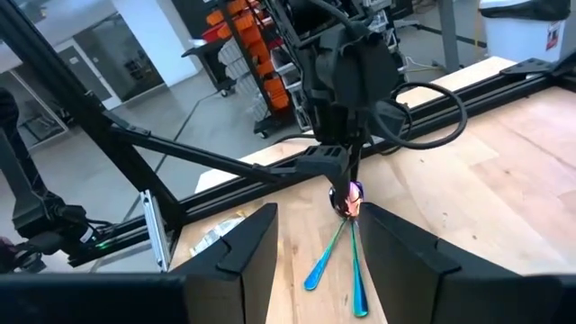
whats closer to the camera the surface at (282, 224) or the surface at (438, 94)
Tell me briefly.
The surface at (282, 224) is nearer.

Give an estimate of the distance between the surface at (268, 69) and the surface at (212, 121). Give it in meters. Tell me briefly.
They're about 1.56 m apart.

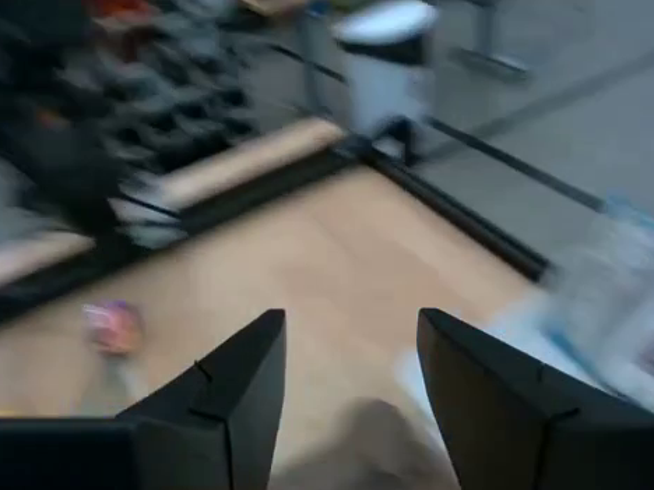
whats closer to the camera the surface at (440, 190) or the surface at (108, 367)
Tell me briefly.
The surface at (108, 367) is nearer.

Give an estimate of the distance between the surface at (440, 190) and the surface at (108, 367). Give it in meters. Tell me briefly.
They're about 0.43 m apart.

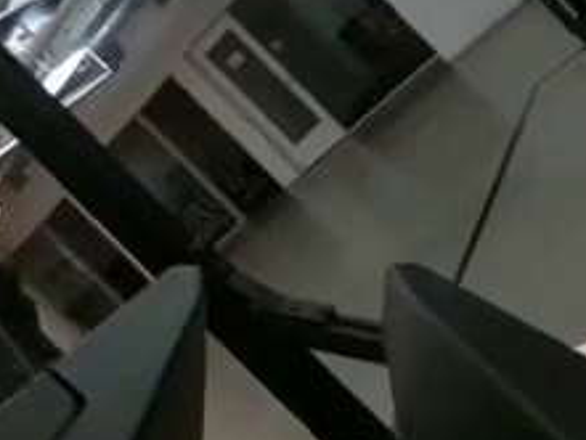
whats closer to the camera the surface at (457, 139) or the surface at (30, 398)
Tell me briefly.
The surface at (30, 398) is nearer.

Give an estimate of the distance between the surface at (407, 327) and the surface at (271, 192). Give it in meters. Tell me briefly.
They're about 5.57 m apart.

